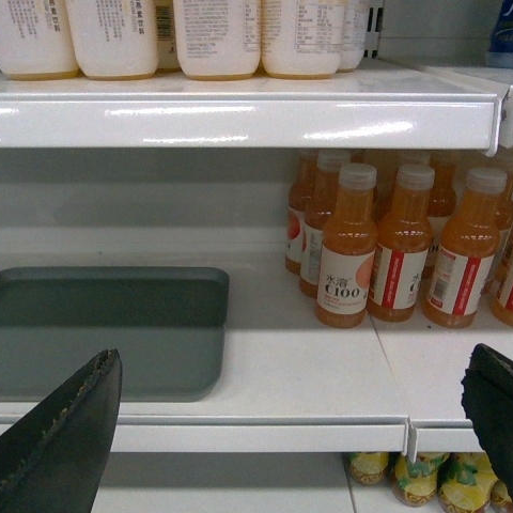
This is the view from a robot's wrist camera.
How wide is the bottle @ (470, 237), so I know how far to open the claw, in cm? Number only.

5.7

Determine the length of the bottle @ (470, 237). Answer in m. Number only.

0.196

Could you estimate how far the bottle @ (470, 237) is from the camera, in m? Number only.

0.483

